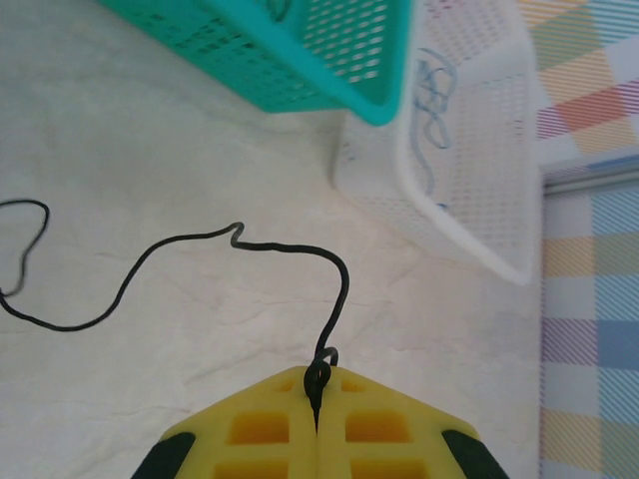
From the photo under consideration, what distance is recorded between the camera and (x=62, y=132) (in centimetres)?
21.8

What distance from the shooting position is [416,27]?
11.72 inches

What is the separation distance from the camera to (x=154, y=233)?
24.9 centimetres

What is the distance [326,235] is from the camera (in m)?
0.358

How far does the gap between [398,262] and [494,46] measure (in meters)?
0.327

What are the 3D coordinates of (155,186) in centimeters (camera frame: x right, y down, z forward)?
(-10.2, -3.5, 25.2)

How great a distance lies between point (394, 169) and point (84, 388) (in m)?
0.229

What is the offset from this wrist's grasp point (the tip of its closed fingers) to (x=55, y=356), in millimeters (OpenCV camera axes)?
(-138, 26, 113)

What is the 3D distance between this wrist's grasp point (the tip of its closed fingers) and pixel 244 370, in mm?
206

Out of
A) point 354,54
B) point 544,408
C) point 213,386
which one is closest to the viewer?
point 213,386

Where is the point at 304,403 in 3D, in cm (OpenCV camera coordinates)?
(-0.2, 3.0, 7.2)

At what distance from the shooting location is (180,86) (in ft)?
0.888

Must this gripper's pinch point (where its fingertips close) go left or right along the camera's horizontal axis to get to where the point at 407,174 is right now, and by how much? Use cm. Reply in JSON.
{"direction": "right", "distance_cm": 6.3}

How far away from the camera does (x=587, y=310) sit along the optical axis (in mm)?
754

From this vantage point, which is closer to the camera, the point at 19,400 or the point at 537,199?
the point at 19,400

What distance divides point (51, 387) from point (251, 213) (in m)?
0.166

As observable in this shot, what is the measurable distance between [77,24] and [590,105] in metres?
0.743

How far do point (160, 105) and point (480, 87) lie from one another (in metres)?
0.442

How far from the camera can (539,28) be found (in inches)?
21.29

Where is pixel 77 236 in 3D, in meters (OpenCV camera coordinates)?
(-0.133, -0.003, 0.218)

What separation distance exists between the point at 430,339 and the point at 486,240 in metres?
0.132

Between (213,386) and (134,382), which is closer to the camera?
(134,382)

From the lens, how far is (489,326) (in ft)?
1.897

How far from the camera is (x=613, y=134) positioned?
27.68 inches

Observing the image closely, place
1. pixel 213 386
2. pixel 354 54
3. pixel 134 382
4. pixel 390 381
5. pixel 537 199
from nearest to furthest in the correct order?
1. pixel 134 382
2. pixel 213 386
3. pixel 354 54
4. pixel 390 381
5. pixel 537 199

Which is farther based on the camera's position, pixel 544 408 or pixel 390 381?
pixel 544 408

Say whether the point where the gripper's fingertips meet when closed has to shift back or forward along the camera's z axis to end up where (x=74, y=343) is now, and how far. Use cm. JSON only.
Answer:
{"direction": "forward", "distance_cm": 11.9}
